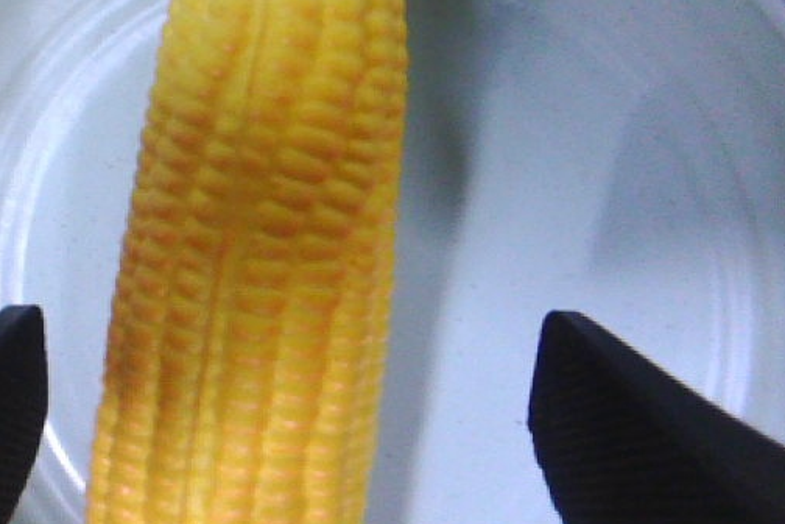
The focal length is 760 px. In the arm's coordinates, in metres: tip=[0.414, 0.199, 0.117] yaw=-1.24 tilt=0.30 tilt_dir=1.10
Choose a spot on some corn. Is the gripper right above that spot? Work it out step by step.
Corn: pixel (246, 336)
Spot straight below the gripper: (299, 362)
Error right in the picture ≈ -0.007 m
Error up in the picture ≈ 0.005 m
Picture right, in the arm's axes = (cos(yaw), sin(yaw)) = (cos(-1.24), sin(-1.24)) = (0.325, -0.946)
Picture up, in the arm's axes = (-sin(yaw), cos(yaw)) = (0.946, 0.325)
Move = error right * picture right + error up * picture up = -0.007 * (0.325, -0.946) + 0.005 * (0.946, 0.325) = (0.002, 0.008) m
New position = tip + move = (0.414, 0.199) + (0.002, 0.008) = (0.416, 0.207) m
Distance to move = sqrt(0.002^2 + 0.008^2) = 0.008 m
Lined up (within 0.02 m)? 0.008 < 0.02, so yes
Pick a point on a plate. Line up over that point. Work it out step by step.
Plate: pixel (600, 158)
Spot straight below the gripper: (299, 362)
Error right in the picture ≈ 0.049 m
Error up in the picture ≈ 0.030 m
Picture right, in the arm's axes = (cos(yaw), sin(yaw)) = (cos(-1.24), sin(-1.24)) = (0.325, -0.946)
Picture up, in the arm's axes = (-sin(yaw), cos(yaw)) = (0.946, 0.325)
Move = error right * picture right + error up * picture up = 0.049 * (0.325, -0.946) + 0.030 * (0.946, 0.325) = (0.044, -0.037) m
New position = tip + move = (0.414, 0.199) + (0.044, -0.037) = (0.458, 0.162) m
Distance to move = sqrt(0.044^2 + (-0.037)^2) = 0.057 m
Lined up before moving (within 0.02 m)? 0.057 >= 0.02, so no
